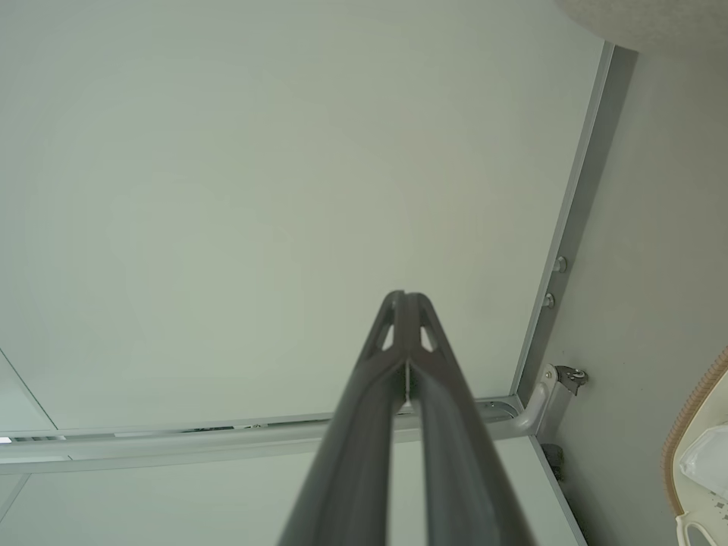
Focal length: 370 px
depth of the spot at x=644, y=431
Looks like 0.558 metres.
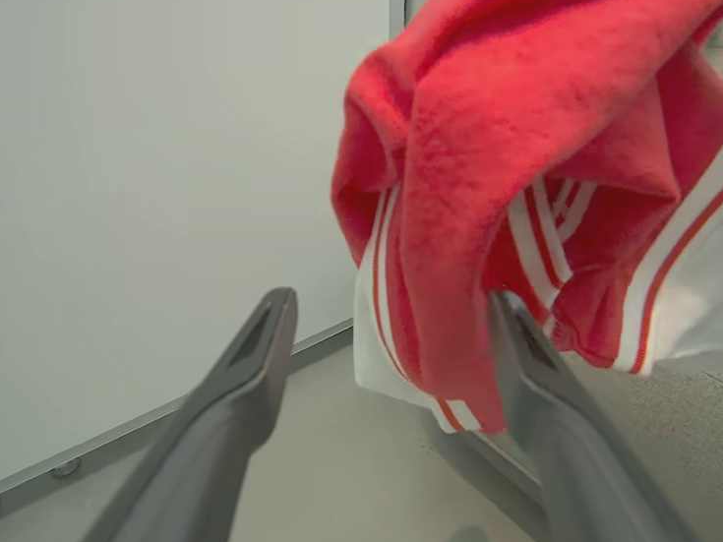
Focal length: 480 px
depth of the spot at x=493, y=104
Looks like 0.105 metres.
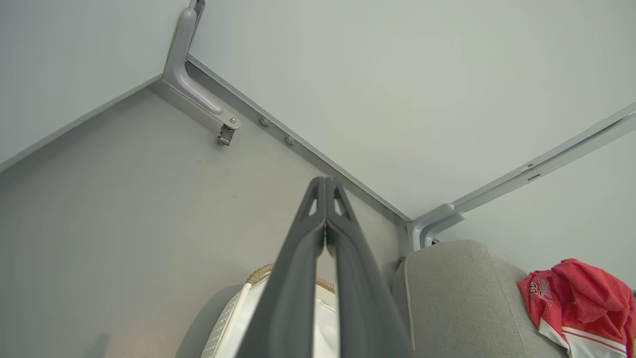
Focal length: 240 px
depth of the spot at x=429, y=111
Looks like 0.626 metres.
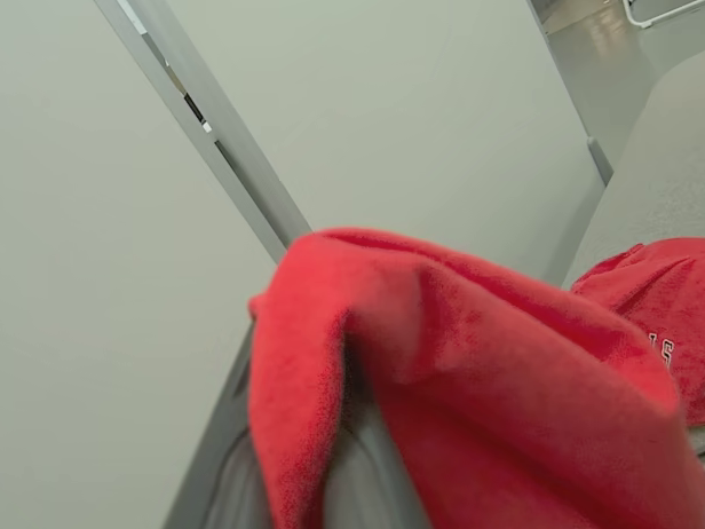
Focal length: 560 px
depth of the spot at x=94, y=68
Looks like 0.562 metres.
